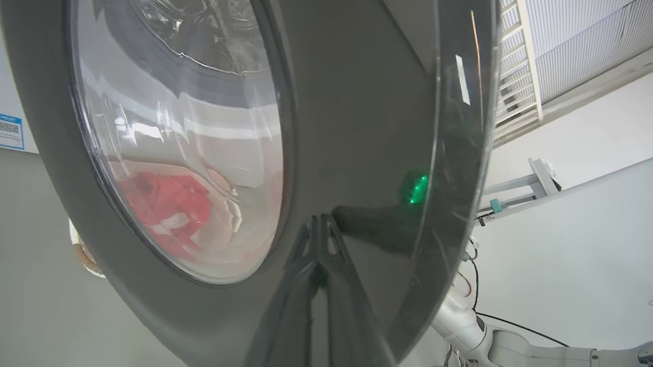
Measured from the camera, pixel [47, 335] is 37.0 cm away.
Comparing pixel [84, 274] with pixel [47, 343], the object at greater depth is pixel [84, 274].
From where the picture was taken, pixel [44, 303] is about 38.2 cm away.
The camera sees pixel [123, 345] at a depth of 43.1 cm.
